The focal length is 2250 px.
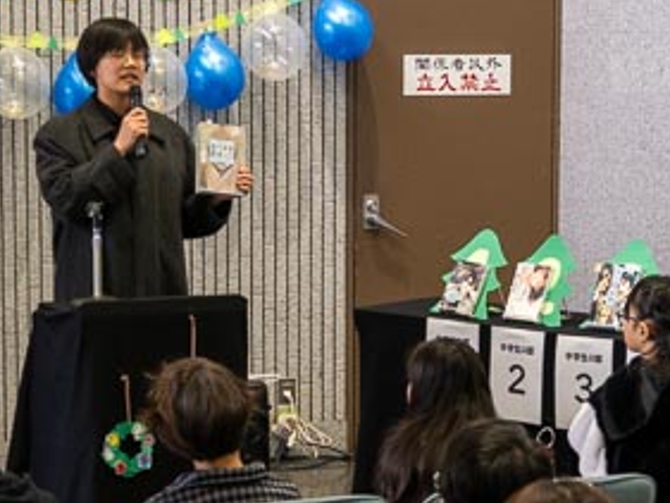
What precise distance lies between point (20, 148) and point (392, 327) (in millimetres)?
1768

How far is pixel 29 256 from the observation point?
8947 millimetres

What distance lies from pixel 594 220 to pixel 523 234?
357 millimetres

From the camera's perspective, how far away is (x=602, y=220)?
31.2ft

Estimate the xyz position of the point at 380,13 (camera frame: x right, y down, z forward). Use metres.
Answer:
(0.19, -1.00, 9.47)

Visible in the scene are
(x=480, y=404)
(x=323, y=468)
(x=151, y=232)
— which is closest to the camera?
(x=480, y=404)

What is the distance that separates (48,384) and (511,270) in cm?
384

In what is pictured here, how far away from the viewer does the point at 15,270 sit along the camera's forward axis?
894 centimetres

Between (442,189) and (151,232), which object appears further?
(442,189)

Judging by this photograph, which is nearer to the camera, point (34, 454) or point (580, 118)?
point (34, 454)

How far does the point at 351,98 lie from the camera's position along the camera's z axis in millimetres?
9467

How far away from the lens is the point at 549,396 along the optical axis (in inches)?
302

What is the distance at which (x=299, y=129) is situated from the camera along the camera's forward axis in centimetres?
940

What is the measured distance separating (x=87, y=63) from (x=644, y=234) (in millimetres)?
3151

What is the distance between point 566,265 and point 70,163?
1965mm

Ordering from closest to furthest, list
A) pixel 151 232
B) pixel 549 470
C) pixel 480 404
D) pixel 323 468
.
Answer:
pixel 549 470
pixel 480 404
pixel 151 232
pixel 323 468

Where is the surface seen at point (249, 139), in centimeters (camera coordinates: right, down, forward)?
(-36, -46, 933)

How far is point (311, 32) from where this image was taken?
9372 mm

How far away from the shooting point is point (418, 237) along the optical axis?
9618 mm

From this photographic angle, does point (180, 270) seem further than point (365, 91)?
No

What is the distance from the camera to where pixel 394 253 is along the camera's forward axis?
9594 mm

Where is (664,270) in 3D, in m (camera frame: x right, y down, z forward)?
(1.34, 0.08, 9.16)

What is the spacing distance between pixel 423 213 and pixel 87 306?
3.56 meters
